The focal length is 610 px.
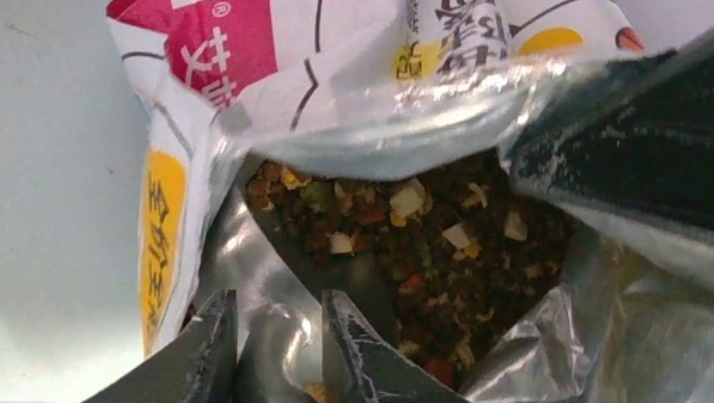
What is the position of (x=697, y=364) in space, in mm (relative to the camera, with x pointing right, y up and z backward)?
(91, -44, -170)

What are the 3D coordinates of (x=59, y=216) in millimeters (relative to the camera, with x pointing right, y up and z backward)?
(-138, -7, -267)

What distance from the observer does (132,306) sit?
0.272 m

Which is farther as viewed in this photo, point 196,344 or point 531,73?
point 531,73

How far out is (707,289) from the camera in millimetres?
173

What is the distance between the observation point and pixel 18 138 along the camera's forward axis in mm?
268

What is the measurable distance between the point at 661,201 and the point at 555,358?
0.086m

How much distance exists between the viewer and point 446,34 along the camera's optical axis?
0.207 metres

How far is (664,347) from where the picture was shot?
18.4cm

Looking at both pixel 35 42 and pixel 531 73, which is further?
pixel 35 42

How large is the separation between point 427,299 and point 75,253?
0.527 ft

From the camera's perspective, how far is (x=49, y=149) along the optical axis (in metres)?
0.274

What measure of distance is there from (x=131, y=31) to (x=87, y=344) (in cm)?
13.6

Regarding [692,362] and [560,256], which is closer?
[692,362]

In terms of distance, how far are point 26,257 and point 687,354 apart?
0.250 m

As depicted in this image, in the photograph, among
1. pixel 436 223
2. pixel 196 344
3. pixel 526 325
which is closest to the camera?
pixel 196 344

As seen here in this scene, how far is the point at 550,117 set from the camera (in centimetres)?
17.0

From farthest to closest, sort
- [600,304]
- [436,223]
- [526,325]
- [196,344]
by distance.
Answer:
1. [436,223]
2. [526,325]
3. [600,304]
4. [196,344]

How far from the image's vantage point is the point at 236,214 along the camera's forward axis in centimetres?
16.2

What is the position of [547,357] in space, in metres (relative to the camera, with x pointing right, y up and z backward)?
(0.069, -0.058, -0.229)

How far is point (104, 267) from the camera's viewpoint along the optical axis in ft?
0.887

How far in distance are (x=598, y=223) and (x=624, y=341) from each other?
49 mm

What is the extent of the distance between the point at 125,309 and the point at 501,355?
6.54 inches
